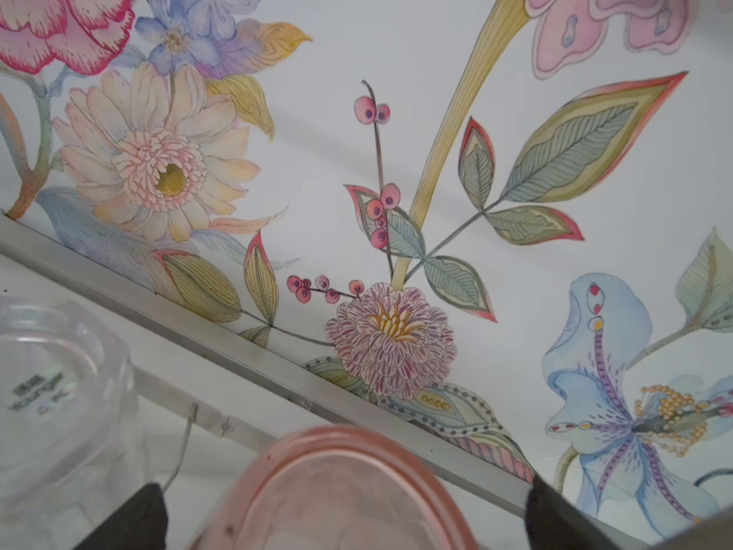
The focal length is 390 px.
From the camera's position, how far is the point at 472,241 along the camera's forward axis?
239mm

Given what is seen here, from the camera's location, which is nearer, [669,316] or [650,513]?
[669,316]

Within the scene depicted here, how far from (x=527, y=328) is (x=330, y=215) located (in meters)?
0.14

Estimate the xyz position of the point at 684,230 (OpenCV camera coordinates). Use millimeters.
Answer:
(166, -21, 215)

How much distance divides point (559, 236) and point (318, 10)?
172 mm

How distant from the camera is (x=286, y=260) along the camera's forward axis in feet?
0.86

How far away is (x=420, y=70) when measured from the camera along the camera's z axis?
0.661ft

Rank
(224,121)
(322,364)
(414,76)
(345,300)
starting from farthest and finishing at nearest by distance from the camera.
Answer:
(322,364) > (345,300) > (224,121) > (414,76)

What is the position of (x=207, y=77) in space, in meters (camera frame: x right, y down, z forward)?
(-0.092, -0.106, 0.218)

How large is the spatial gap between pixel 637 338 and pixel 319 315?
202mm

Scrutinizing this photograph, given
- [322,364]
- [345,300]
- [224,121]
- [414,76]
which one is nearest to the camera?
[414,76]

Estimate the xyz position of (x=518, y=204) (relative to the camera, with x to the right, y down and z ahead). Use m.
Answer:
(0.084, -0.037, 0.224)

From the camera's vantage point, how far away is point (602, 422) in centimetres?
28.4

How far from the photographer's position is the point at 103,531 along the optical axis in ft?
0.24

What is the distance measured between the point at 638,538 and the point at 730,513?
0.877 ft

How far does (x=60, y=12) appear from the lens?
21.5 cm

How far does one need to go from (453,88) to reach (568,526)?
0.18m

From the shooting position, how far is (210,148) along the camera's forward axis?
236 millimetres

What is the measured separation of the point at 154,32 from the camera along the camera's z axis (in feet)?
0.69

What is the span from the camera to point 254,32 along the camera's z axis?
20.5cm

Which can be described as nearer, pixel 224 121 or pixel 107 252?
pixel 224 121

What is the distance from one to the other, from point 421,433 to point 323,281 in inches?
4.99

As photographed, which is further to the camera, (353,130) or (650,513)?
(650,513)
